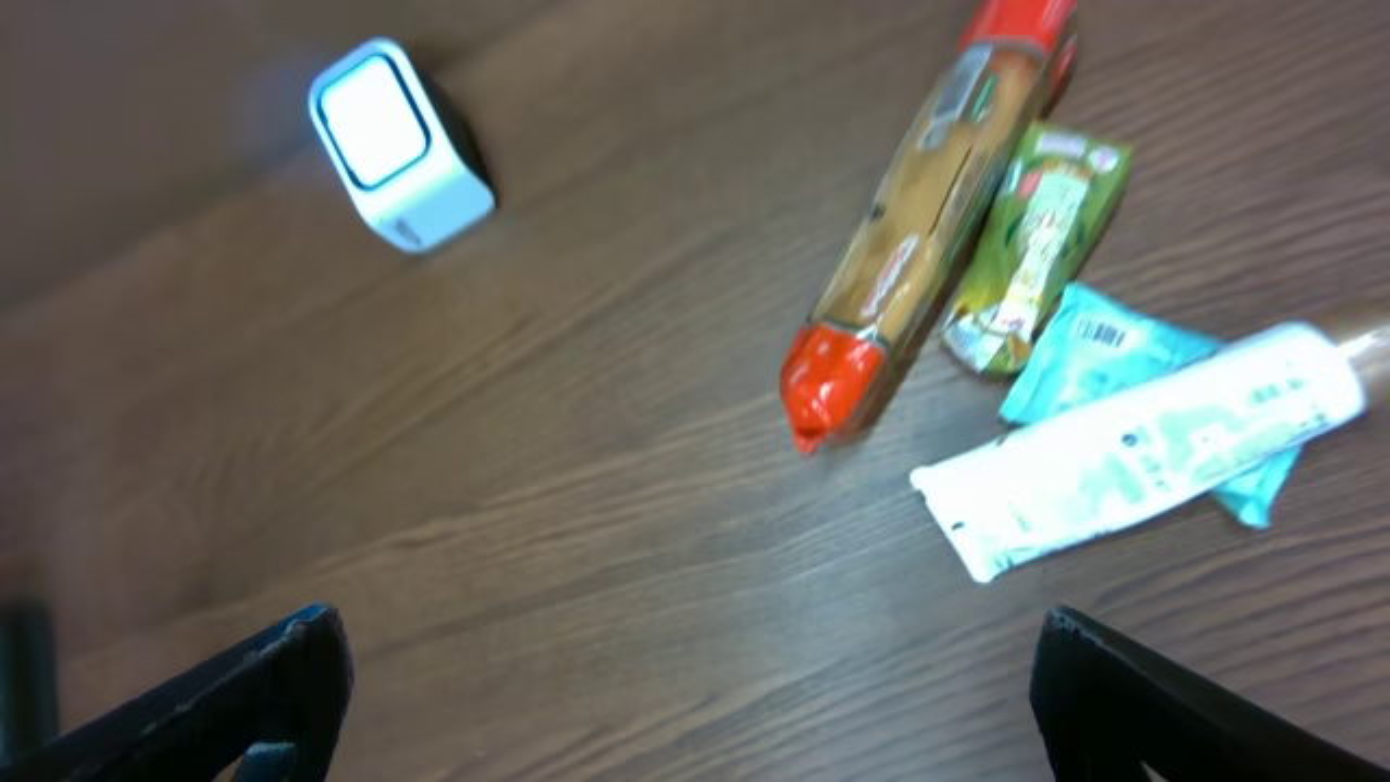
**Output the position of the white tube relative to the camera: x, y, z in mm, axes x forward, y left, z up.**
[337, -222, -27]

